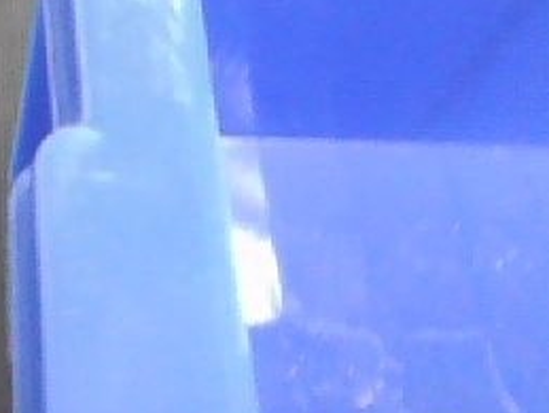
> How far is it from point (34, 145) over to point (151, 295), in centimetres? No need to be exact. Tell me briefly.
Around 3 cm.
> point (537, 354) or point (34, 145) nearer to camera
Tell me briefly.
Point (34, 145).
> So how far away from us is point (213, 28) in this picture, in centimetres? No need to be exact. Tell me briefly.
Somewhere near 29 cm.
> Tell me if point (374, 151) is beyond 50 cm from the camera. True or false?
false
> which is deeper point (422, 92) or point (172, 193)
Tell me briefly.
It's point (422, 92).
